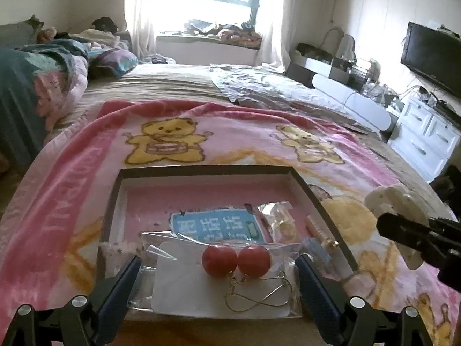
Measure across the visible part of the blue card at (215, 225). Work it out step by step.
True size: about 12.6 cm
Edge pixels: (170, 227), (259, 225)
Size in pixels = sqrt((259 - 170)^2 + (227 - 225)^2) = 89 px
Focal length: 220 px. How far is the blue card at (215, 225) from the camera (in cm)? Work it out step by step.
Depth = focal length * true size / size in pixels = 220 * 12.6 / 89 = 31.1 cm
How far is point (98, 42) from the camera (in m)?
1.356
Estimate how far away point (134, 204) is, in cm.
30.7
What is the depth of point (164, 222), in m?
0.291
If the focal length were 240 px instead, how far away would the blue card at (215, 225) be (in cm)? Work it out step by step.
Depth = focal length * true size / size in pixels = 240 * 12.6 / 89 = 34.0 cm
